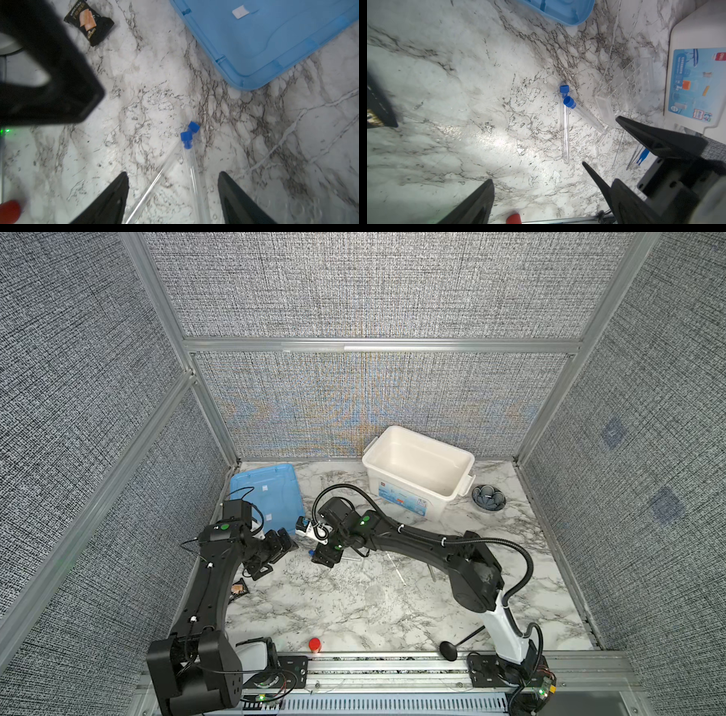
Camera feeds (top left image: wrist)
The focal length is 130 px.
[request] Under 600 mm from my fingertips to the light blue plastic lid at (272, 38)? Reply YES or NO.
[reply] YES
